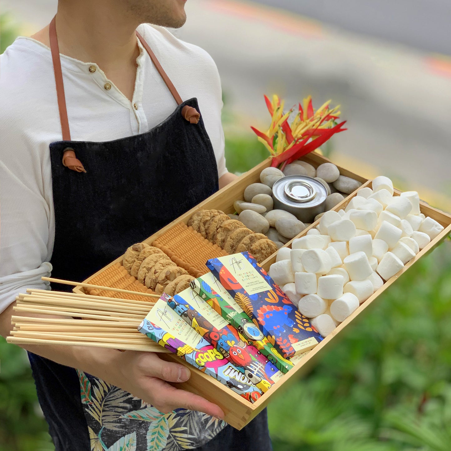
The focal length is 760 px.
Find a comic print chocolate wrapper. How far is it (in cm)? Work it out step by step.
Position in the image: (194, 348)
Opposite edges: (149, 313), (257, 399)
Apparent size = sqrt((257 - 149)^2 + (399 - 313)^2) = 138 px
Physical size ≈ 18.8 cm
Distance = focal length * physical size / apparent size = 760 * 18.8 / 138 = 103.5 cm
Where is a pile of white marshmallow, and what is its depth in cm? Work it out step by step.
Position in the image: (352, 253)
Opposite edges: (291, 300), (419, 200)
Apparent size = sqrt((419 - 291)^2 + (300 - 200)^2) = 162 px
Physical size ≈ 25.9 cm
Distance = focal length * physical size / apparent size = 760 * 25.9 / 162 = 121.5 cm
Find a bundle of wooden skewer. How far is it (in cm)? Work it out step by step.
Position in the image: (81, 320)
Opposite edges: (13, 316), (166, 351)
Apparent size = sqrt((166 - 13)^2 + (351 - 316)^2) = 157 px
Physical size ≈ 21.9 cm
Distance = focal length * physical size / apparent size = 760 * 21.9 / 157 = 106.0 cm
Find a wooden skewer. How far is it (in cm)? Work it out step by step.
Position in the image: (99, 286)
Opposite edges: (41, 277), (160, 296)
Apparent size = sqrt((160 - 41)^2 + (296 - 277)^2) = 121 px
Physical size ≈ 18.0 cm
Distance = focal length * physical size / apparent size = 760 * 18.0 / 121 = 113.1 cm
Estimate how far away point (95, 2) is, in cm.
119.5
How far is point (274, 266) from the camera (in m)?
1.21
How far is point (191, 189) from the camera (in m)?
1.40
